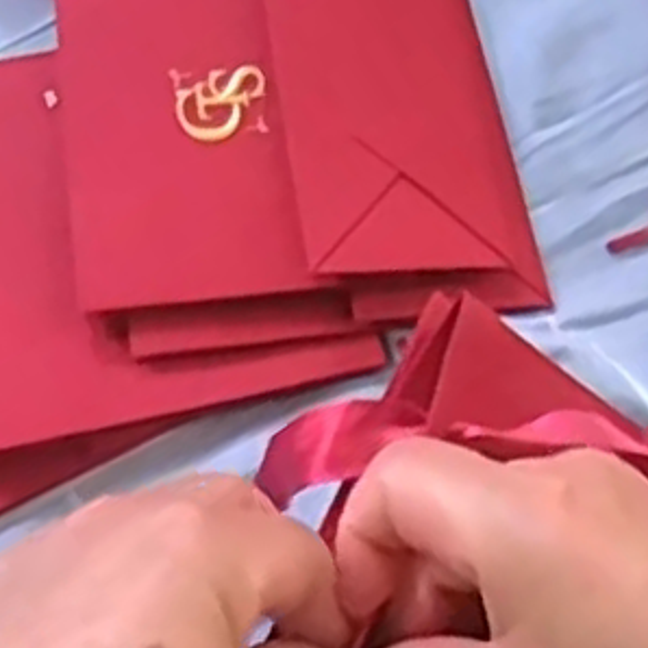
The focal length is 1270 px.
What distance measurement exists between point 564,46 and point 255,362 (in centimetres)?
16.5

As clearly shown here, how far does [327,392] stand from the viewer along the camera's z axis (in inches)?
16.24

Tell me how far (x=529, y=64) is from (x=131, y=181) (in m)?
0.151

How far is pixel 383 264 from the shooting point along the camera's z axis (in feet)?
1.314

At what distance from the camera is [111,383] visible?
0.399 m

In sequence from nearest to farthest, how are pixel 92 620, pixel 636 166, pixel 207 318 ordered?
pixel 92 620 < pixel 207 318 < pixel 636 166

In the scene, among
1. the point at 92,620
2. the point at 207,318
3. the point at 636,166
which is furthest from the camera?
the point at 636,166

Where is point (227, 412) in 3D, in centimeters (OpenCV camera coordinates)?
(-3.1, 2.8, 40.8)

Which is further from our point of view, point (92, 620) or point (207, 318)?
point (207, 318)

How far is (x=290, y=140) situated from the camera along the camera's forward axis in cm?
41.6

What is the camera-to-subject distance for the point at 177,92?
42.3 cm

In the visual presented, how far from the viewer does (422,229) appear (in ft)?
1.337

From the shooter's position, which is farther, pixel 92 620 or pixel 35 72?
pixel 35 72

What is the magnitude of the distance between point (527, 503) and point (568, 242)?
170mm

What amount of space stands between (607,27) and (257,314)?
6.91 inches

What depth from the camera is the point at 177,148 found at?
1.363 feet

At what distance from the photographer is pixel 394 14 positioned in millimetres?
433

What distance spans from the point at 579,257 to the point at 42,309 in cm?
18.0

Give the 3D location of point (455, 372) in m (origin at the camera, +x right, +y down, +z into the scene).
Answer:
(0.035, 0.013, 0.342)

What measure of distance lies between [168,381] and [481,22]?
18.0cm

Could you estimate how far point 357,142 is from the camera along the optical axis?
1.367 feet

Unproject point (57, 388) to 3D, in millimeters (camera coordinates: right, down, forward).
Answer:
(-83, 20, 397)

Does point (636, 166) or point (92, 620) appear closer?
point (92, 620)
